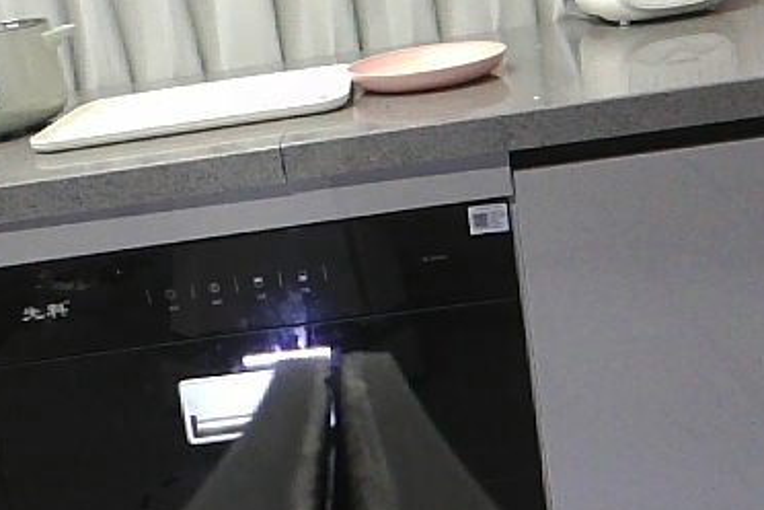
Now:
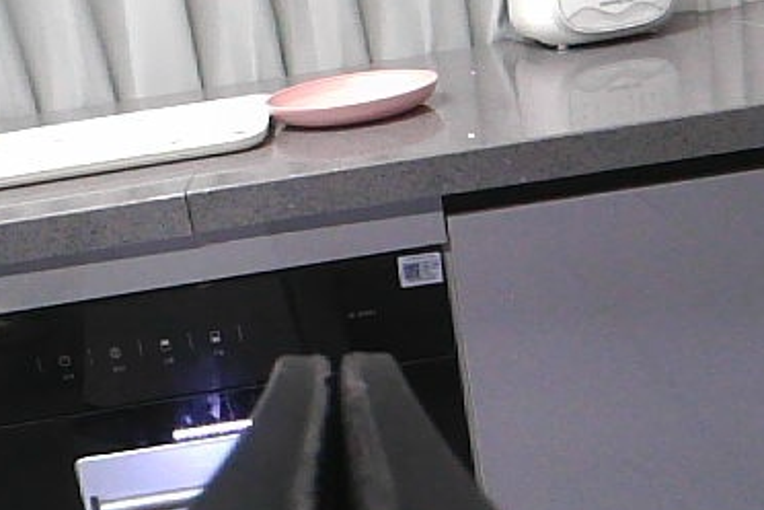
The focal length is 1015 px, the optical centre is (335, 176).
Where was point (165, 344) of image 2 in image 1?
[258, 281]
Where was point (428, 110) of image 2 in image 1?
[495, 78]
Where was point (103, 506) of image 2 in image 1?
[201, 425]
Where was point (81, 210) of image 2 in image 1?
[188, 160]
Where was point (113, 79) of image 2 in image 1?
[201, 52]
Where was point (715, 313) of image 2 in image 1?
[761, 264]
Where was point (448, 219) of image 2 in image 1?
[514, 173]
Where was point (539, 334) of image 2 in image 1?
[596, 279]
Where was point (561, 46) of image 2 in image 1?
[623, 22]
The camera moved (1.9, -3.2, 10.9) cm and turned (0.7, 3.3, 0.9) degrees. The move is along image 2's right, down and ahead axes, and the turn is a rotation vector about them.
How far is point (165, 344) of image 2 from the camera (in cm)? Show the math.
In image 1: (258, 281)
Lens distortion: small
With the camera's turn undone = (258, 281) rotated by (-0.7, -3.3, -0.9) degrees = (201, 296)
Parallax in y = 296 − 344 = -48 px
Pixels from centre = 296 − 176 = 120 px
Depth = (focal length × move down − pixels from centre × move ahead) / parallax = (1015 × (-3.2) − 120 × 10.9) / (-48) = (-3248 − 1308) / (-48) = -4556 / (-48) = 94.9 cm
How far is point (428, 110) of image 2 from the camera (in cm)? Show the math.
In image 1: (495, 78)
Lens distortion: small
With the camera's turn undone = (495, 78) rotated by (-0.7, -3.3, -0.9) degrees = (434, 89)
Parallax in y = 89 − 110 = -21 px
Pixels from centre = 89 − 176 = -87 px
Depth = (focal length × move down − pixels from centre × move ahead) / parallax = (1015 × (-3.2) − (-87) × 10.9) / (-21) = (-3248 − (-948.3)) / (-21) = -2299.7 / (-21) = 109.5 cm
